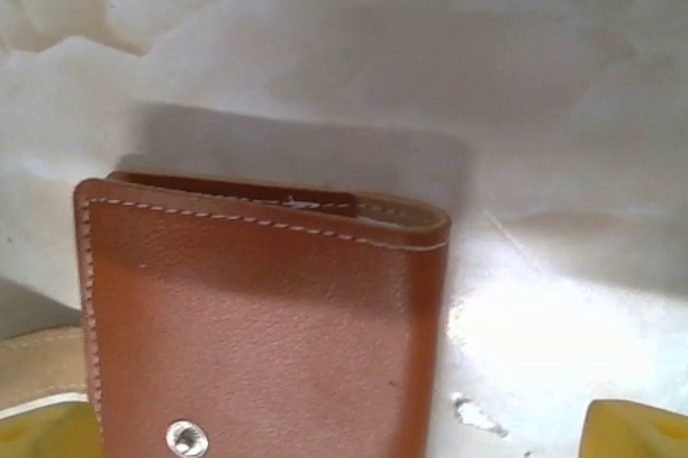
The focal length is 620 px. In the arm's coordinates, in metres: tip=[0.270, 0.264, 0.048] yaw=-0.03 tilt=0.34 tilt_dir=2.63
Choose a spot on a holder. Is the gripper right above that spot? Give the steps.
Holder: at (260, 349)
Going straight down, the gripper lands at: (374, 361)
Error right in the image ≈ -0.022 m
Error up in the image ≈ 0.000 m
Image right, in the arm's axes = (cos(yaw), sin(yaw)) = (cos(-0.03), sin(-0.03)) = (1.000, -0.030)
Image up, in the arm's axes = (-sin(yaw), cos(yaw)) = (0.030, 1.000)
Move = error right × image right + error up × image up = -0.022 × (1.000, -0.030) + 0.000 × (0.030, 1.000) = (-0.022, 0.001) m
Target = tip + move = (0.270, 0.264) + (-0.022, 0.001) = (0.248, 0.265) m
Length of the move = √((-0.022)² + 0.001²) = 0.022 m
Lined up (within 0.02 m)? 0.022 ≥ 0.02, so no
